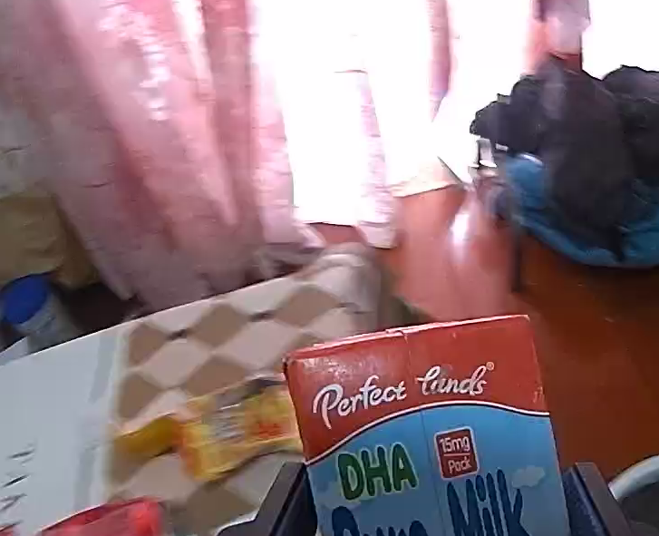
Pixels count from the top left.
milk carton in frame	Yep.
